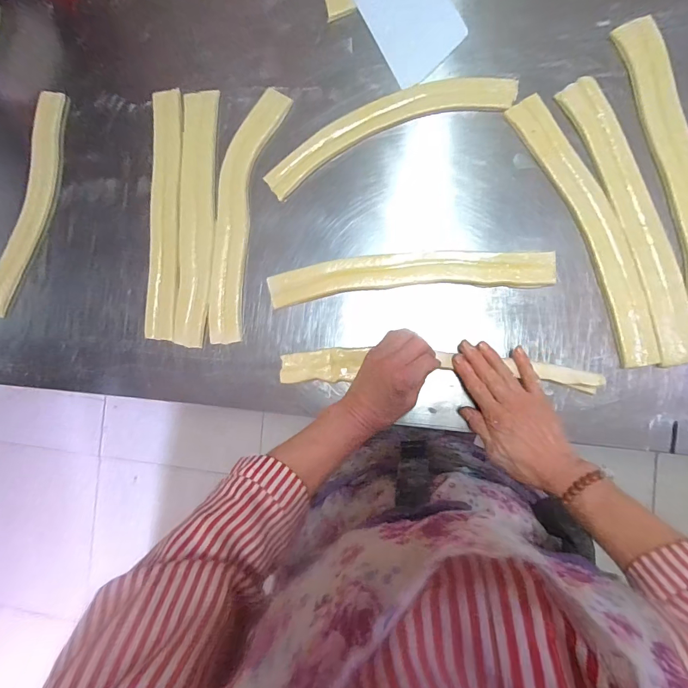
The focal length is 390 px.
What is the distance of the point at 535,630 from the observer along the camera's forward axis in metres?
0.161

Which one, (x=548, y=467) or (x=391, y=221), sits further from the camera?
(x=391, y=221)

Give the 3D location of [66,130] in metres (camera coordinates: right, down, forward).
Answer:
(-0.411, -0.316, 0.582)

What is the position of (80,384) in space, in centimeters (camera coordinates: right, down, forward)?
(-38.5, 5.8, 57.3)

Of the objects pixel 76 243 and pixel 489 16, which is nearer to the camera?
pixel 489 16

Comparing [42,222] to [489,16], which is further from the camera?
[42,222]

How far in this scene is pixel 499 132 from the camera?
1.583 feet

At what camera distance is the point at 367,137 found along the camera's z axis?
516 mm

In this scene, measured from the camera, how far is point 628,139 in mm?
460

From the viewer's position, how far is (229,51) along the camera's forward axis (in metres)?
0.534

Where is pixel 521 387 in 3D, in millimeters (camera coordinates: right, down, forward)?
(197, 49, 436)

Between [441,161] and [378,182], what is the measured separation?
0.083 m

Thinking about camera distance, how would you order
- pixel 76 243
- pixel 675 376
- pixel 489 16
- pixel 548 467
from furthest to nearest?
pixel 76 243
pixel 489 16
pixel 675 376
pixel 548 467

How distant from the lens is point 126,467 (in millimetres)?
1483

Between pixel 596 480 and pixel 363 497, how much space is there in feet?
0.728

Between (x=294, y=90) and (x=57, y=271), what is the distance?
42.8 centimetres

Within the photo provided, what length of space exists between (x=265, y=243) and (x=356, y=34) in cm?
29.7

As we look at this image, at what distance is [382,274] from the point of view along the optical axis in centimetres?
48.8

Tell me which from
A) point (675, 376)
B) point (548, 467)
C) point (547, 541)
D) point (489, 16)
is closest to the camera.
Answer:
point (547, 541)

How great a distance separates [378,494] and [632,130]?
506mm

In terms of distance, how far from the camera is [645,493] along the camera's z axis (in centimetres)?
118.2

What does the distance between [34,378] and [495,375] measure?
25.41 inches

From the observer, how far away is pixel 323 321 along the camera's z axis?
0.508 metres
